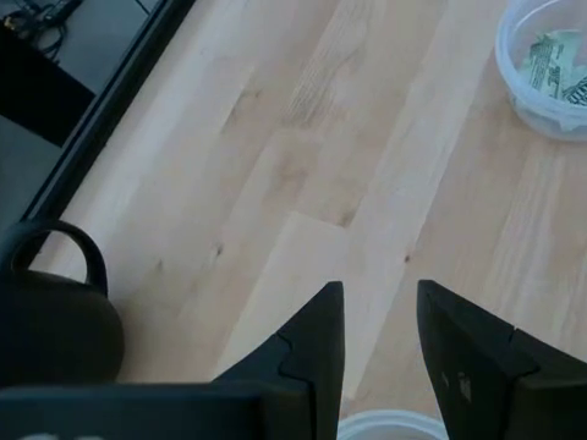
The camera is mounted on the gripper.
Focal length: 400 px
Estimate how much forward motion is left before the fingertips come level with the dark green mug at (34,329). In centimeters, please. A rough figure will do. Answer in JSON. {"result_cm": 8}
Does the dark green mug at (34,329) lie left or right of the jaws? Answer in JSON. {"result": "left"}
